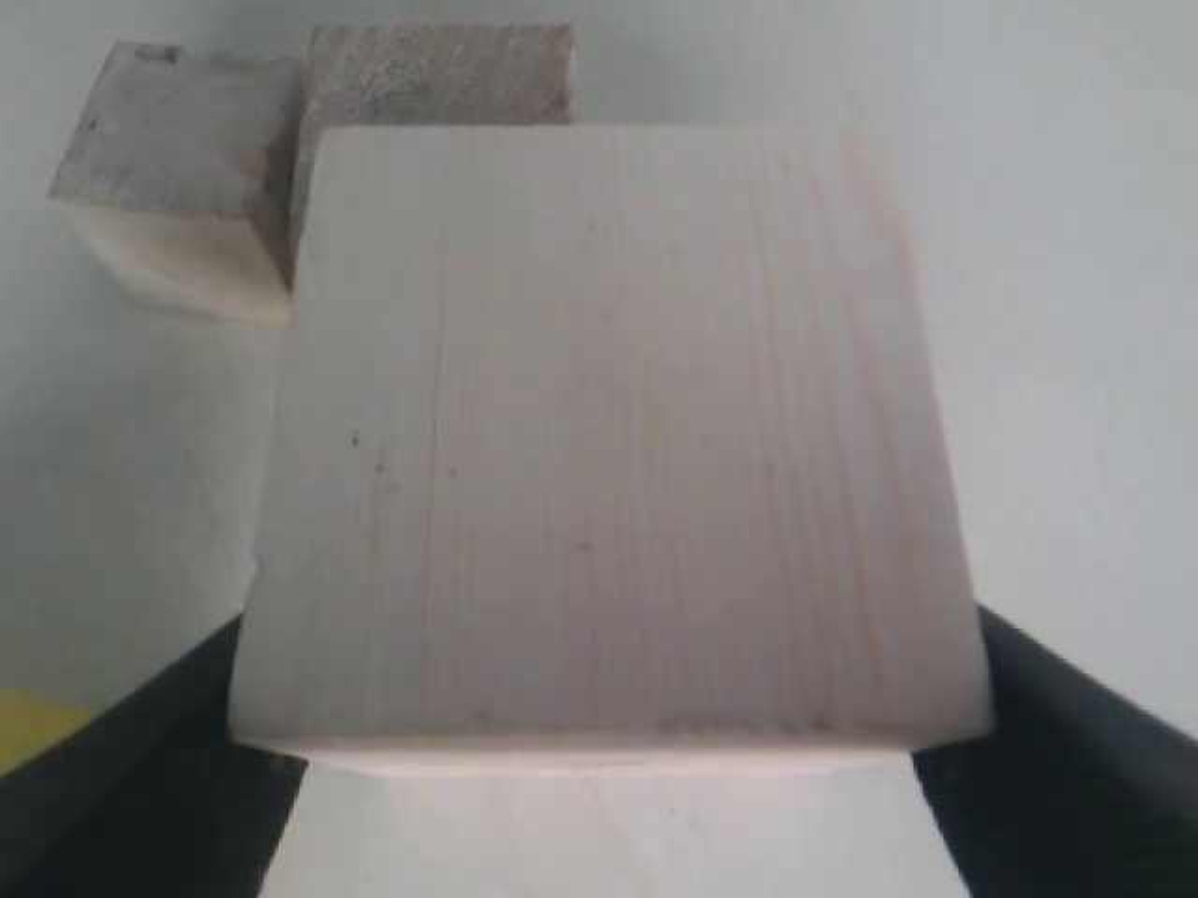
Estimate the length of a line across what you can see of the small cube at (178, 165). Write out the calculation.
Real size ~ 5.2 cm
Edge pixels: (163, 305), (191, 52)
Apparent size = sqrt((191 - 163)**2 + (305 - 52)**2) = 255 px
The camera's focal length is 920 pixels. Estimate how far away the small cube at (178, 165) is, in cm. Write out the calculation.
Depth = focal length * real size / apparent size = 920 * 5.2 / 255 = 18.8 cm
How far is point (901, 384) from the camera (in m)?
0.09
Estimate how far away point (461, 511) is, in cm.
8.6
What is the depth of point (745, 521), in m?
0.09
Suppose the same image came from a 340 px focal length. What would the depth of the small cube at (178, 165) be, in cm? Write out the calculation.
Depth = focal length * real size / apparent size = 340 * 5.2 / 255 = 6.9 cm
